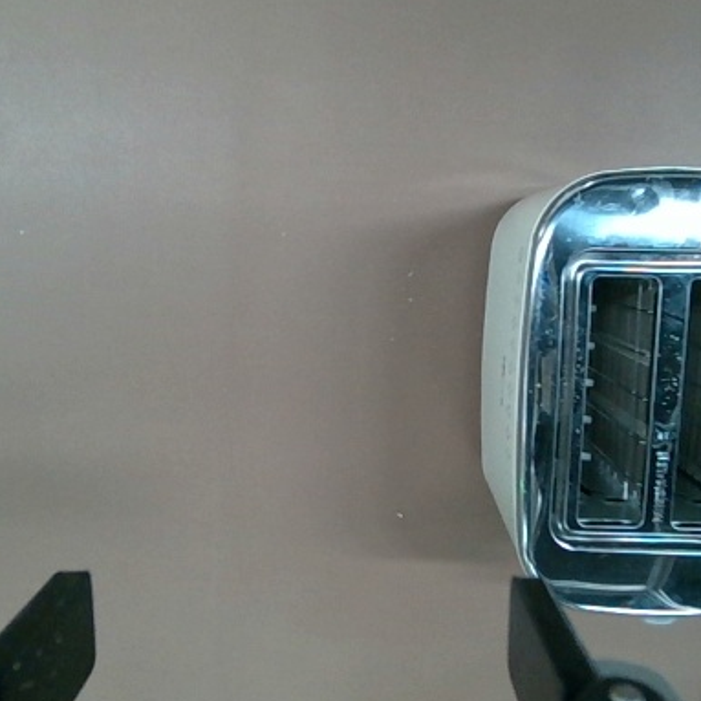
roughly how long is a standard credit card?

About 8.6 cm

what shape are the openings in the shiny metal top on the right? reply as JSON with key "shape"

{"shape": "long narrow rectangle with rounded corners"}

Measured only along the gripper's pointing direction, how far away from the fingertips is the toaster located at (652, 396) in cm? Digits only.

23.3

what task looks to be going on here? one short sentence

Nothing is being held, so the task isn't clear, but the open gripper may be approaching or working around the toaster.

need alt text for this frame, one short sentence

A chrome-topped toaster with pale sides sits at the right edge of a plain grey-brown surface, with dark gripper fingers at the bottom.

